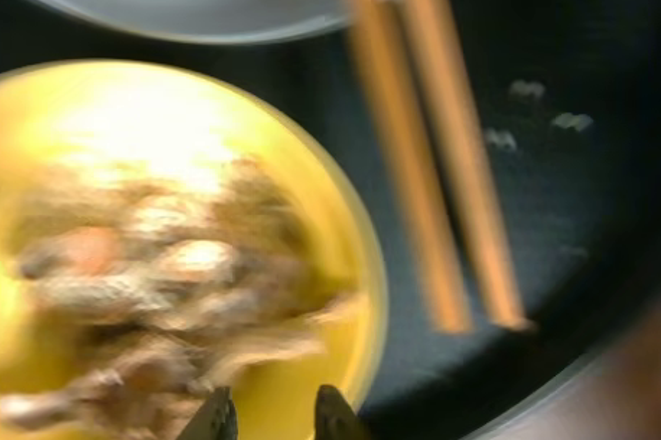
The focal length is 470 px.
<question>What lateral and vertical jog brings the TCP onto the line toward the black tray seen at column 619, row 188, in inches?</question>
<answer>right: 4.9 inches, up: 0.7 inches</answer>
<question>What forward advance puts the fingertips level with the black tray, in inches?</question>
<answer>3.5 inches</answer>
